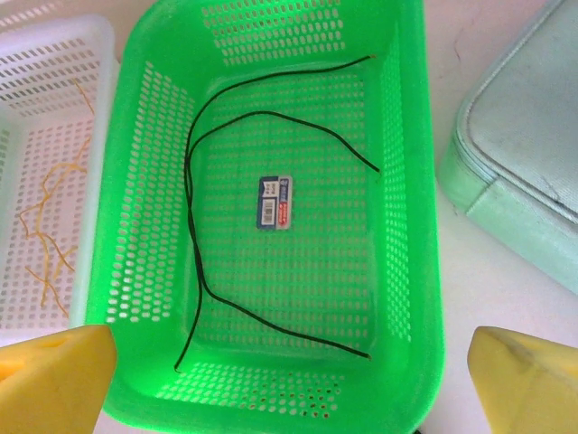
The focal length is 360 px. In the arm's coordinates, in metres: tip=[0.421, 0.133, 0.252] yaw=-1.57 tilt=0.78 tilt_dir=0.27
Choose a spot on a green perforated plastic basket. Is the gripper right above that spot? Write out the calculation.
Green perforated plastic basket: at (406, 181)
Spot straight below the gripper: (356, 326)
Gap right in the picture ≈ 0.045 m
Gap up in the picture ≈ 0.097 m
Picture right, in the arm's axes = (cos(yaw), sin(yaw)) = (cos(-1.57), sin(-1.57)) = (0.001, -1.000)
Picture up, in the arm's axes = (-sin(yaw), cos(yaw)) = (1.000, 0.001)
Move = gap right × picture right + gap up × picture up = 0.045 × (0.001, -1.000) + 0.097 × (1.000, 0.001) = (0.097, -0.045) m
Goal = tip + move = (0.421, 0.133) + (0.097, -0.045) = (0.518, 0.088) m
Length of the move = √(0.097² + (-0.045)²) = 0.107 m
Lined up (within 0.02 m)? 0.107 ≥ 0.02, so no
